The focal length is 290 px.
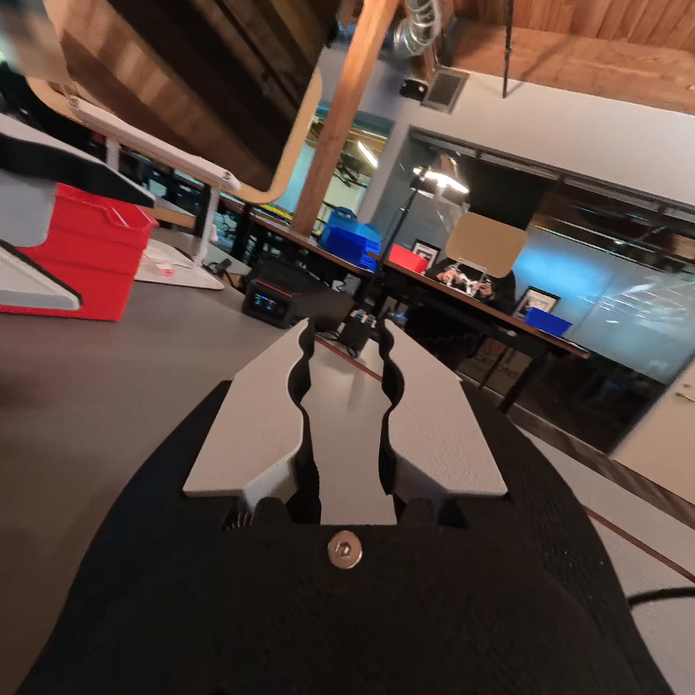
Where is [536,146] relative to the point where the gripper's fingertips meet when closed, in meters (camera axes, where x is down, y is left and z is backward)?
(-2.109, -1.990, -2.920)

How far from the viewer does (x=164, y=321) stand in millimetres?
311

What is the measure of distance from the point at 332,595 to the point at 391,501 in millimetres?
196

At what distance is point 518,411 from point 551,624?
3809 mm

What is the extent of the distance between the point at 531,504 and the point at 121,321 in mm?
339

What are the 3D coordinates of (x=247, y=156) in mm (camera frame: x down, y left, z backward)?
(-282, 148, -430)

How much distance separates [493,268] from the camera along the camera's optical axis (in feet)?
4.827

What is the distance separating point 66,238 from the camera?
0.715 feet

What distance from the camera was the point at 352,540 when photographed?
0.052 metres

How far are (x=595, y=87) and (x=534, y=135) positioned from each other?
55.4cm

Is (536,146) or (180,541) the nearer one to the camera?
(180,541)

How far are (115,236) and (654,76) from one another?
173.22 inches

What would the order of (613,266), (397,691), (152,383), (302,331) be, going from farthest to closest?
(613,266) > (152,383) > (302,331) > (397,691)

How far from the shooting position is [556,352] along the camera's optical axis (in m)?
1.512

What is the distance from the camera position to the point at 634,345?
299.9cm

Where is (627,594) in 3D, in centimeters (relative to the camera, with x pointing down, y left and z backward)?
(20.6, -23.3, -24.2)

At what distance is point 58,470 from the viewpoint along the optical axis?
14.4 cm

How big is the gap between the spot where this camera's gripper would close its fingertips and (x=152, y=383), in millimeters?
169

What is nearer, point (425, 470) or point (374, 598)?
point (374, 598)

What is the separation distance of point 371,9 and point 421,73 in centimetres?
130.0

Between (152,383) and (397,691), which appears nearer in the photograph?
(397,691)

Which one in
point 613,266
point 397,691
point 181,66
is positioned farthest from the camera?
point 613,266

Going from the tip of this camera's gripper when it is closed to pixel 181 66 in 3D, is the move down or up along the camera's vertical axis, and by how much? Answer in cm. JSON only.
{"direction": "up", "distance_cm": 36.6}

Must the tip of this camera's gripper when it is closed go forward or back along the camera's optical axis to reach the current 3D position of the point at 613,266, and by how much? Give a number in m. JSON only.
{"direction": "forward", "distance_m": 2.845}

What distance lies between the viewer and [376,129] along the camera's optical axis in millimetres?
3859

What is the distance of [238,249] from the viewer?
7.067 feet

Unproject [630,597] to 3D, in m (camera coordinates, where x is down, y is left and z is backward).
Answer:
(0.206, -0.232, -0.240)
